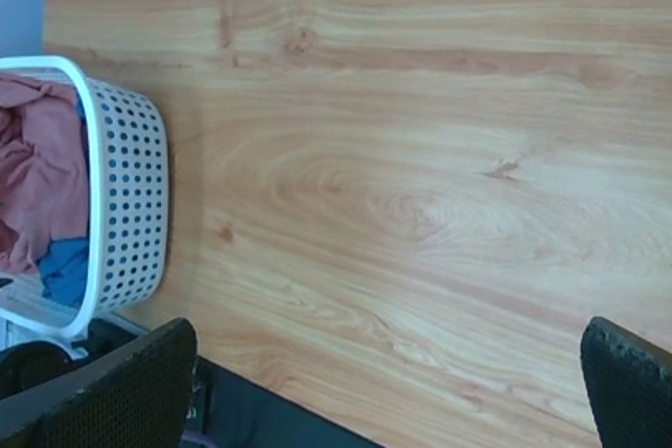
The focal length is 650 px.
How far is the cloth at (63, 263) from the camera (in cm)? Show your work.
Physical size: about 5.9 cm
Endpoints: (63, 241), (63, 302)
Apparent size = 302 - 241 = 61 px
Distance from the camera = focal length * physical size / apparent size = 650 * 5.9 / 61 = 62.9 cm
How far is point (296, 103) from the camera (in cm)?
48.2
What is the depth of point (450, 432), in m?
0.42
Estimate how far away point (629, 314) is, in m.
0.34
